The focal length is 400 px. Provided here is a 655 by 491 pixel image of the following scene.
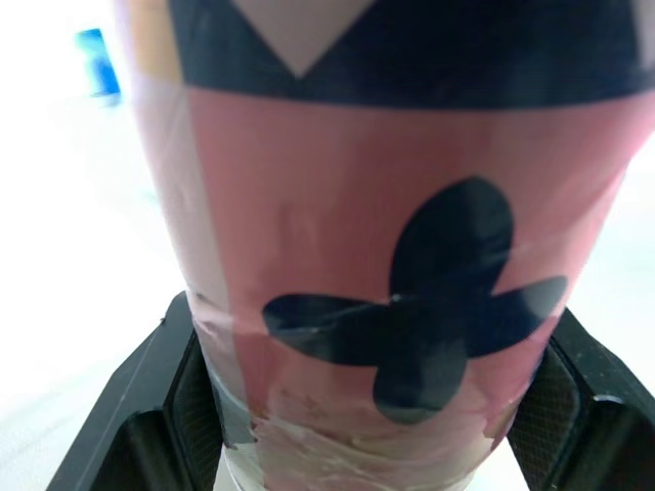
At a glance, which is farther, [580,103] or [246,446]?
[246,446]

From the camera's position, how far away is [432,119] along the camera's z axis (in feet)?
0.139

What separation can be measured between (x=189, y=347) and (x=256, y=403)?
0.015 metres

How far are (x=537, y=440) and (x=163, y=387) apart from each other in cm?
6.3

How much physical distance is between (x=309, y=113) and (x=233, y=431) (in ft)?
0.180

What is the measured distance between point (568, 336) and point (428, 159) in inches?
1.79

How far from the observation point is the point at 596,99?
0.045 meters

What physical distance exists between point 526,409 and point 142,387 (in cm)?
6.5

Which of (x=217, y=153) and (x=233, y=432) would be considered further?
(x=233, y=432)

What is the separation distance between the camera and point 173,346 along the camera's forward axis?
0.067 metres

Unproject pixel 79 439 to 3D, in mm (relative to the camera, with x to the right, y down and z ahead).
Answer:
(-36, 28, 57)

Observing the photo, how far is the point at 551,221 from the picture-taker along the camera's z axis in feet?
0.172

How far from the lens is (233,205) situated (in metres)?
0.050

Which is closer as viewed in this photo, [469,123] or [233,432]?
[469,123]

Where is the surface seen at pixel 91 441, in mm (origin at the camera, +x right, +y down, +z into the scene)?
(-33, 28, 56)

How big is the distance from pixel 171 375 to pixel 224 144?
38 mm

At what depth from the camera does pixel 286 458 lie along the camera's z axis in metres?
0.064

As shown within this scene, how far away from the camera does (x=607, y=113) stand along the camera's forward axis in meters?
0.047

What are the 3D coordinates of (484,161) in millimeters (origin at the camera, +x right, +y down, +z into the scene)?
(18, -10, 46)

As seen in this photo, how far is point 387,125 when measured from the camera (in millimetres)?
43

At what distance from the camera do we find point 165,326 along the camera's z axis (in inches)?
2.79
